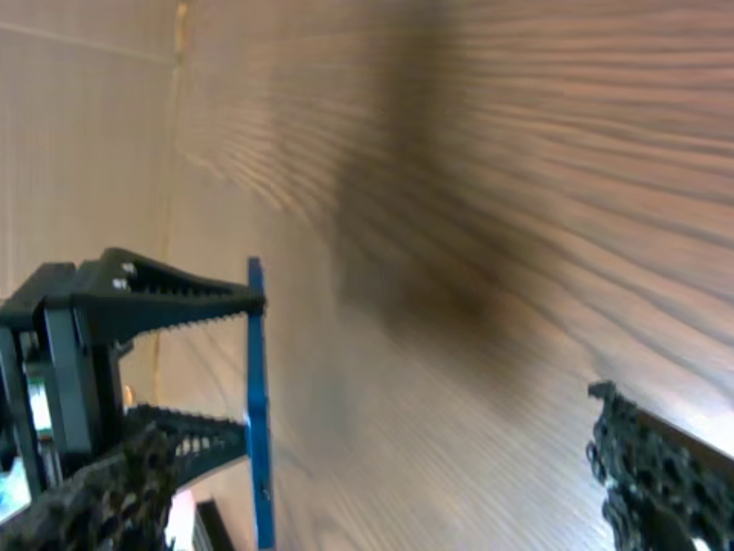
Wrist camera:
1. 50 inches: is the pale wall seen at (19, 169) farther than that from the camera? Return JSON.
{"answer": false}
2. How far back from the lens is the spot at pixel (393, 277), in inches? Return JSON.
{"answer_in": 11.6}
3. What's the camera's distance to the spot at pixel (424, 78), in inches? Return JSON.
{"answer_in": 10.6}
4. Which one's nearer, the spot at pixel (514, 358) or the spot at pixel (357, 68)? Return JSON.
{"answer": "spot at pixel (514, 358)"}
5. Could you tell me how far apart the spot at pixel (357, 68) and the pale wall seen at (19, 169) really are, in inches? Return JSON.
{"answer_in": 23.9}
